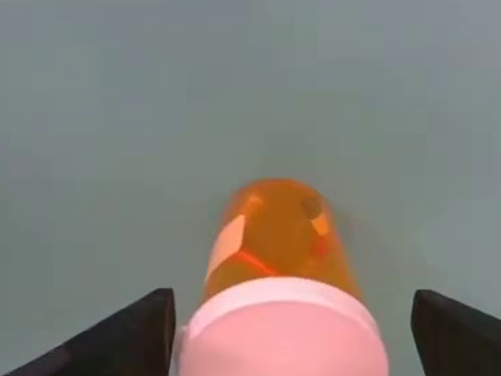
(1) How far is the orange bottle at [283, 358] from where the picture was taken (centimeters)? No need to be exact. Reply in plain English.
Solution: Somewhere near 9 centimetres.
